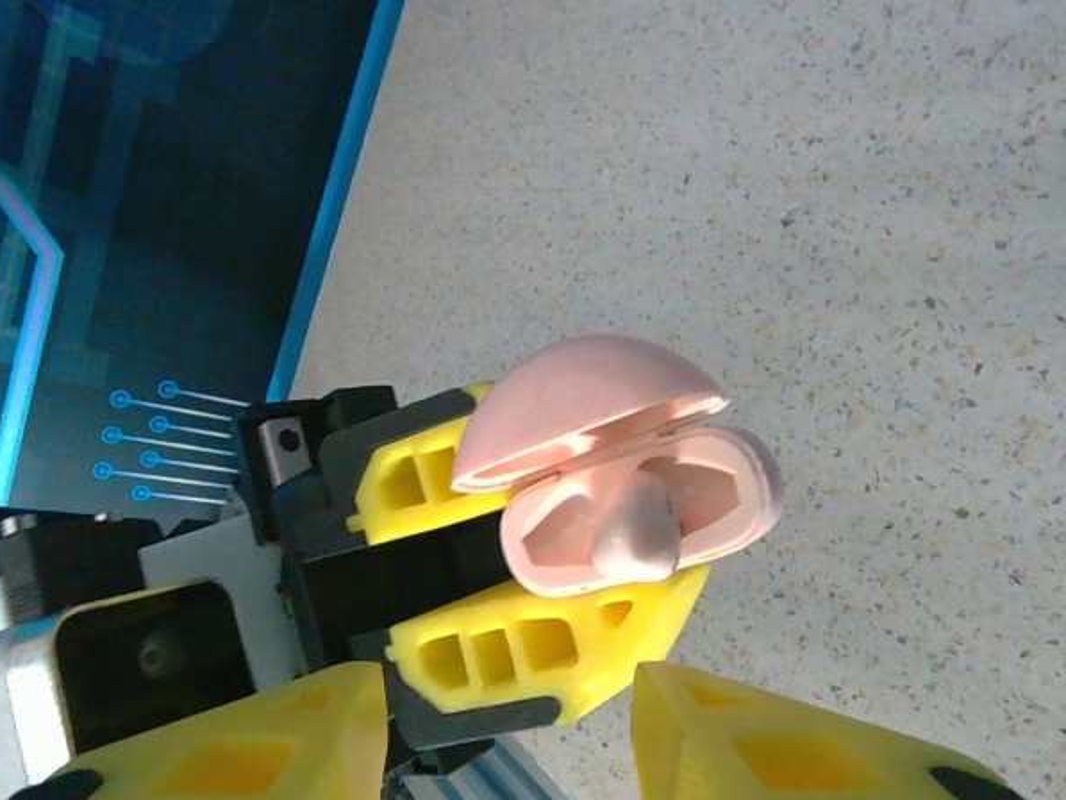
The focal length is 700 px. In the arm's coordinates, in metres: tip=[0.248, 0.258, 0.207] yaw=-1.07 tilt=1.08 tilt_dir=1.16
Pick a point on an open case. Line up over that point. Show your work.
Open case: pixel (718, 479)
Spot straight below the gripper: (983, 669)
Error right in the picture ≈ 0.016 m (measured parallel to the ground, though from here the point appears left of the landing spot)
Error up in the picture ≈ 0.031 m
Picture right, in the arm's axes = (cos(yaw), sin(yaw)) = (cos(-1.07), sin(-1.07)) = (0.480, -0.877)
Picture up, in the arm's axes = (-sin(yaw), cos(yaw)) = (0.877, 0.480)
Move = error right × picture right + error up × picture up = 0.016 × (0.480, -0.877) + 0.031 × (0.877, 0.480) = (0.035, 0.001) m
Goal = tip + move = (0.248, 0.258) + (0.035, 0.001) = (0.283, 0.259) m
Distance to move = √(0.035² + 0.001²) = 0.035 m
Lined up before moving (within 0.02 m)? 0.035 ≥ 0.02, so no
